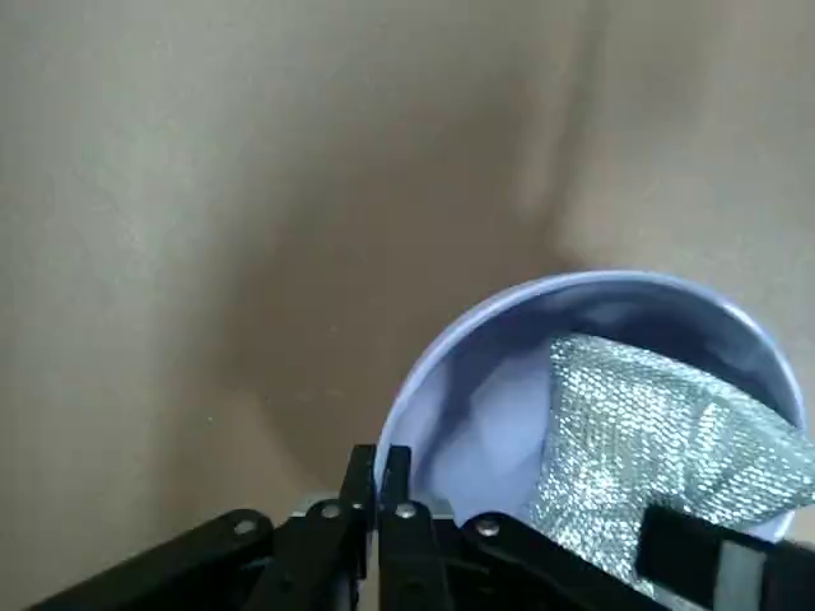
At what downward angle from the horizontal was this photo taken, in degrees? 76
